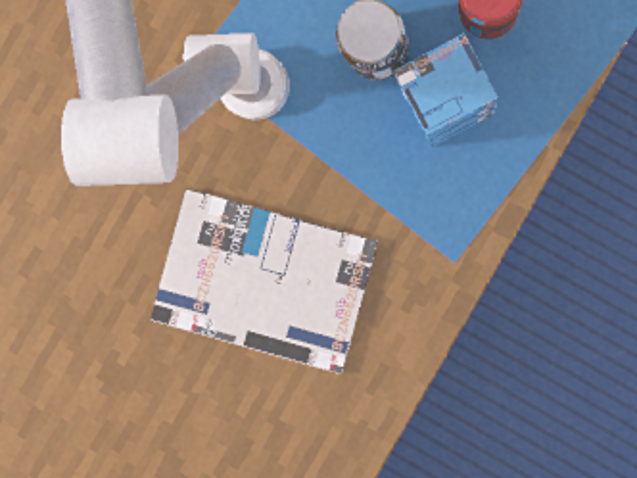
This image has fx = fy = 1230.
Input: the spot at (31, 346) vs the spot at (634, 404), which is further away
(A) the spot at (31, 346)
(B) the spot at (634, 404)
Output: (B) the spot at (634, 404)
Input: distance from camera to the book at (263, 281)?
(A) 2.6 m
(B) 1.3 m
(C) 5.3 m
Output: (B) 1.3 m
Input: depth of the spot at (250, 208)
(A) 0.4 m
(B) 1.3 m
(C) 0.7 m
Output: (B) 1.3 m
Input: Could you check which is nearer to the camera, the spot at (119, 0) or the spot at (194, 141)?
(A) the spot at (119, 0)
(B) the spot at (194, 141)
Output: (A) the spot at (119, 0)
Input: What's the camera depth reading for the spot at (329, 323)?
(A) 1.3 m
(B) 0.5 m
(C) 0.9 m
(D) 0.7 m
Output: (A) 1.3 m
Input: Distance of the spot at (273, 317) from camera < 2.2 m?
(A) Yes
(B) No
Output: (A) Yes
